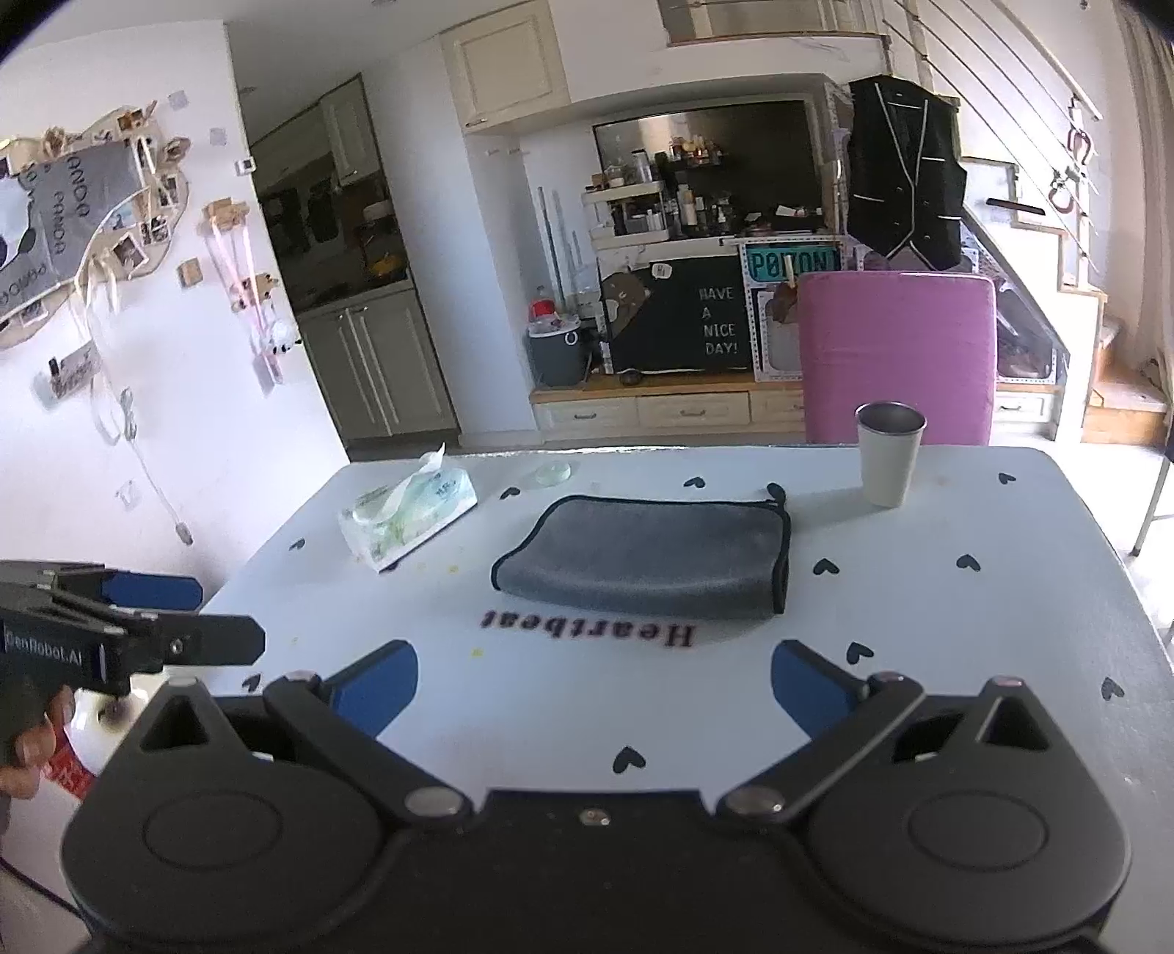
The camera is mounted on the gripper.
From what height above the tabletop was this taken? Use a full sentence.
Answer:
The camera is 0.377 m above the tabletop.
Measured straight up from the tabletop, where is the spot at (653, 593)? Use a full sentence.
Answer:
Measured up from the tabletop, the spot at (653, 593) is at 0.020 m.
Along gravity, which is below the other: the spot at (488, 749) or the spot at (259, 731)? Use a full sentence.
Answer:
The one that's lower is the spot at (488, 749).
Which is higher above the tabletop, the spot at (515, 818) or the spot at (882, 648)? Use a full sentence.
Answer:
The one that's higher is the spot at (515, 818).
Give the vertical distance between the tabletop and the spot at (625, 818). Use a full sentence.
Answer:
Relative to the tabletop, the height of the spot at (625, 818) is 0.319 m.
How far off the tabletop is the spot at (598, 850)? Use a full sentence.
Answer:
Measured up from the tabletop, the spot at (598, 850) is at 0.321 m.
